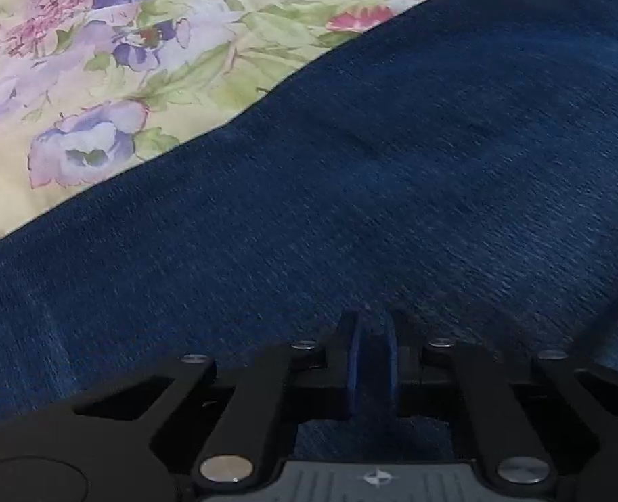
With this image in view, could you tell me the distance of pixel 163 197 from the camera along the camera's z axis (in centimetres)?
22.1

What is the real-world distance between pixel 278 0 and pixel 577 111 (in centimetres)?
21.3

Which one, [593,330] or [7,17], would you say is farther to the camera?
[7,17]

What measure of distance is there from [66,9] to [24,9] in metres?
0.087

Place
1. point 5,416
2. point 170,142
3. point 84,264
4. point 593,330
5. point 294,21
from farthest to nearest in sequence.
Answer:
point 294,21, point 170,142, point 84,264, point 5,416, point 593,330

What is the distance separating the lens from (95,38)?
0.340m

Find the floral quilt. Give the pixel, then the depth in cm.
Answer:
(35,34), 38.3 cm

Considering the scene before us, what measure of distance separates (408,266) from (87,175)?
17.6cm

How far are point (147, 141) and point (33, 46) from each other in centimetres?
22.5

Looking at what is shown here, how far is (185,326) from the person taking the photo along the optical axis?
18.0cm

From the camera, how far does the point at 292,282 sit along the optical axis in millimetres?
179

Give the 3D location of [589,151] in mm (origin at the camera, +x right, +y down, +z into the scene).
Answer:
(107, -37, 172)

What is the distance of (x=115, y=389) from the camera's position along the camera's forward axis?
87mm

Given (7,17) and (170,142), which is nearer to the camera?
(170,142)

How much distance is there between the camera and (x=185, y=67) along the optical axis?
284mm

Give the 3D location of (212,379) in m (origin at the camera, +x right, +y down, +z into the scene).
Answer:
(-0.019, 0.025, 0.095)

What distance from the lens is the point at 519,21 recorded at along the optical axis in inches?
9.00

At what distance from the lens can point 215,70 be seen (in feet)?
0.911
